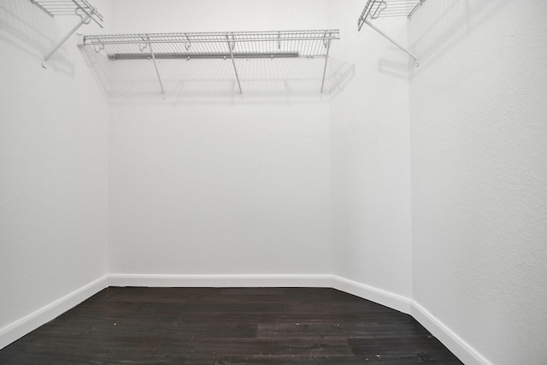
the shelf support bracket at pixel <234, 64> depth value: 1.53 meters.
